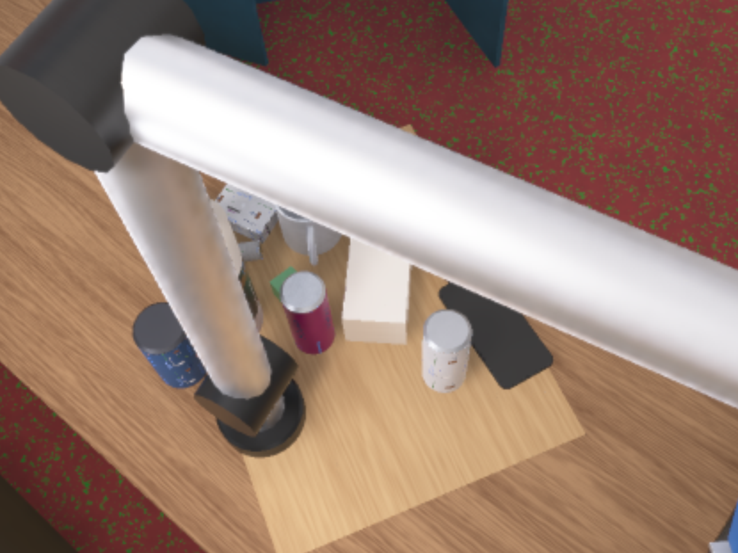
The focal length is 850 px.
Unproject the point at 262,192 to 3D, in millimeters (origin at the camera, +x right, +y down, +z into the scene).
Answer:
(-56, -44, 441)

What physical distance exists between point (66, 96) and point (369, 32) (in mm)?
1803

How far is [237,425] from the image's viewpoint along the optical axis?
921 millimetres

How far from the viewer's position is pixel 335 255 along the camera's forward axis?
113.1 centimetres

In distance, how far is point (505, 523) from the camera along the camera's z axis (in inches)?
37.97

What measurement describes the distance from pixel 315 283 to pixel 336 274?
157mm

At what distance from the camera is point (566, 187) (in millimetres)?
1888

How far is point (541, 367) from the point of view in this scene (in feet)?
3.404

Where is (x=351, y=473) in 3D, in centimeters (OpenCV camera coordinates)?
(-2.1, 23.1, 99.6)

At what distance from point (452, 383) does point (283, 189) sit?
0.617m

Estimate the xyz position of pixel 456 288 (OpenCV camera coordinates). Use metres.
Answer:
(0.111, 0.016, 1.091)

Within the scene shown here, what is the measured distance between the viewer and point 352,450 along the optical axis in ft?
3.310

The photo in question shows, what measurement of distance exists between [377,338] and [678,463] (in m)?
0.372

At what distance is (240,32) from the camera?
201.1cm

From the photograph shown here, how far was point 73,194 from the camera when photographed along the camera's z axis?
3.933ft

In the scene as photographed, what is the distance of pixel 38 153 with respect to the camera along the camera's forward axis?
123.6cm

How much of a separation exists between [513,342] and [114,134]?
712 mm
